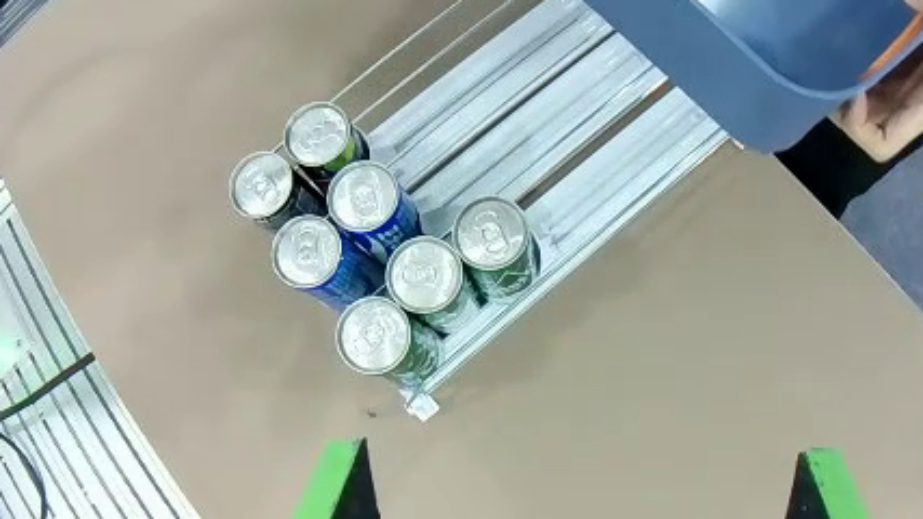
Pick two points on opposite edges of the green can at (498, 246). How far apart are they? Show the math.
True size ≈ 4.7 cm
Edges: (466, 263), (530, 231)
Apparent size = sqrt((530 - 466)^2 + (263 - 231)^2) = 72 px
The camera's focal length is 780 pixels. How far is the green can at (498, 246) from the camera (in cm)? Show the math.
Depth = focal length * true size / apparent size = 780 * 4.7 / 72 = 50.9 cm
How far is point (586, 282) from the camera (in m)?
0.653
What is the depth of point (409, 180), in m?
0.670
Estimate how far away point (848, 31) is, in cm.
45.5
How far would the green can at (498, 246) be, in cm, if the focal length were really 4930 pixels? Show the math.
Depth = focal length * true size / apparent size = 4930 * 4.7 / 72 = 321.8 cm
